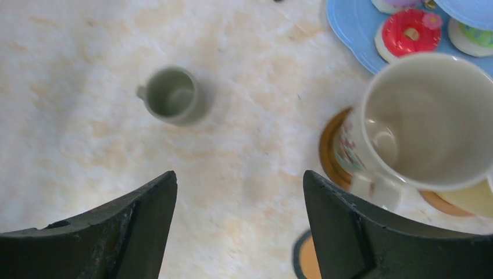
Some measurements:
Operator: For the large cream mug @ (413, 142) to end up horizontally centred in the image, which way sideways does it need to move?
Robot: left
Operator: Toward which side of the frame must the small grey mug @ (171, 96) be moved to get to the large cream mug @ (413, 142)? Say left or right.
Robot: right
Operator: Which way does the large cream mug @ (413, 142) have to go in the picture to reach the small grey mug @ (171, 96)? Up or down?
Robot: up
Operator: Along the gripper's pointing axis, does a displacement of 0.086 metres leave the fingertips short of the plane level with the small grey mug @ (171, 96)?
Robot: yes
